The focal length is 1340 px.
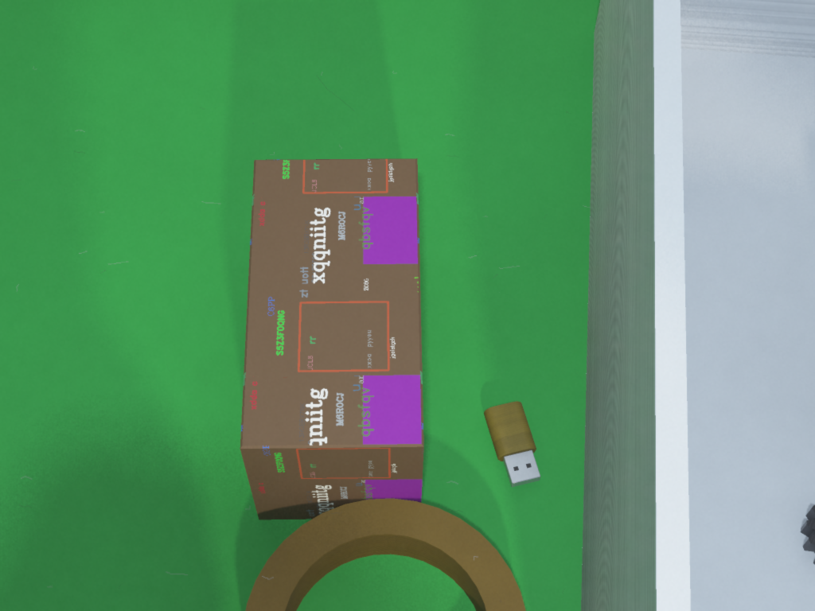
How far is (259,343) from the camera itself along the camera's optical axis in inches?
19.21

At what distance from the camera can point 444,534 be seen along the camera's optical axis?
50.6 centimetres

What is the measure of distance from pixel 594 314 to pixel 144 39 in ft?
0.865

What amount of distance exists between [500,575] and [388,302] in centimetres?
11.0

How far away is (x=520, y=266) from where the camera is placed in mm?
591

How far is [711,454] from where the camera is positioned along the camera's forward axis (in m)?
0.545

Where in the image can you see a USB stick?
(513, 441)

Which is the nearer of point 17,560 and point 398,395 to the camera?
point 398,395

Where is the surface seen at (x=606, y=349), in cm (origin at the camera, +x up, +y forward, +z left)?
(-1.7, 50.1, -7.4)

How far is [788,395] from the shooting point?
55.9cm

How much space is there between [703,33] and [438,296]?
18.6 cm

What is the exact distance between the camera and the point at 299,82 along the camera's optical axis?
0.639 meters

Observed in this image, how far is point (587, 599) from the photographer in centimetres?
49.8

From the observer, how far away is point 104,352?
1.867ft

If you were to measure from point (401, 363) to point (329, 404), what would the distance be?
30mm

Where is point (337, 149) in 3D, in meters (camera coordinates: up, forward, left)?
(0.072, 0.620, 0.033)

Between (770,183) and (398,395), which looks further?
(770,183)

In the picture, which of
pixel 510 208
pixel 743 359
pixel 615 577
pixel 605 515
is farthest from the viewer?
pixel 510 208
